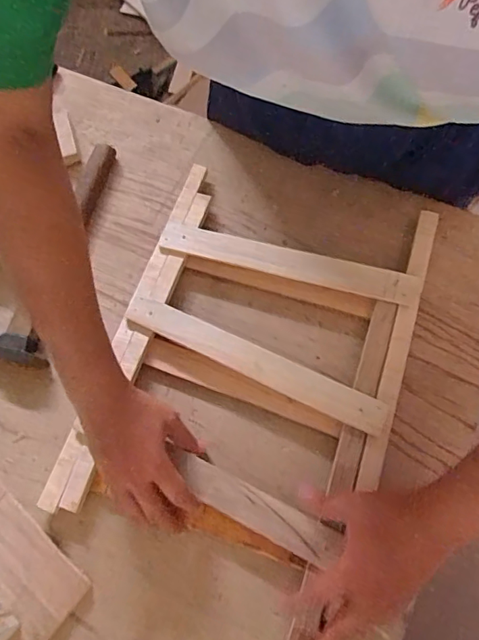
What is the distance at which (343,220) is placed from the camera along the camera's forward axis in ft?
2.02

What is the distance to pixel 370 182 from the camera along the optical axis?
2.024 ft

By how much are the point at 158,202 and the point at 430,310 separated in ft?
1.18

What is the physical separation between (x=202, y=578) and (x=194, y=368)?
206 mm

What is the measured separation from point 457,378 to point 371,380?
10.3cm

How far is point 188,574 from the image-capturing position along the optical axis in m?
0.48

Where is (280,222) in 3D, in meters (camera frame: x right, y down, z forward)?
(0.053, -0.124, 0.622)

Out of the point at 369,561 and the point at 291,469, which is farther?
the point at 291,469

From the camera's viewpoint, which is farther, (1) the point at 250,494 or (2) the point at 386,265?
(2) the point at 386,265

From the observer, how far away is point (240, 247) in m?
0.59

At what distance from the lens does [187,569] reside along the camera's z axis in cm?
48.4

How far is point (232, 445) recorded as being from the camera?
521 millimetres

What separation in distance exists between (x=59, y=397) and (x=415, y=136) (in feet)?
1.70

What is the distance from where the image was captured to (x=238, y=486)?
19.32 inches

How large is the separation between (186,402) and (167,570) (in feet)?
0.53

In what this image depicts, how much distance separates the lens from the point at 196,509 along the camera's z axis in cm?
48.7

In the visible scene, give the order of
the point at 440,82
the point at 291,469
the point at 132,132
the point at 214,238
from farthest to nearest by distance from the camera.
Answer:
the point at 132,132, the point at 214,238, the point at 291,469, the point at 440,82

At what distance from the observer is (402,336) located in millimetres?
521

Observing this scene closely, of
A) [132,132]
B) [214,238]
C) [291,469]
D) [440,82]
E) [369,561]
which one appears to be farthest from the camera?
[132,132]

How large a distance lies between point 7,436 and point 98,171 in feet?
1.14

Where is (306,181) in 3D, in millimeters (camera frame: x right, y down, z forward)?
(87, -180, 630)

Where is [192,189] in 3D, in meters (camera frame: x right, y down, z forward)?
(-0.060, -0.165, 0.610)

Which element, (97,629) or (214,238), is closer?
(97,629)
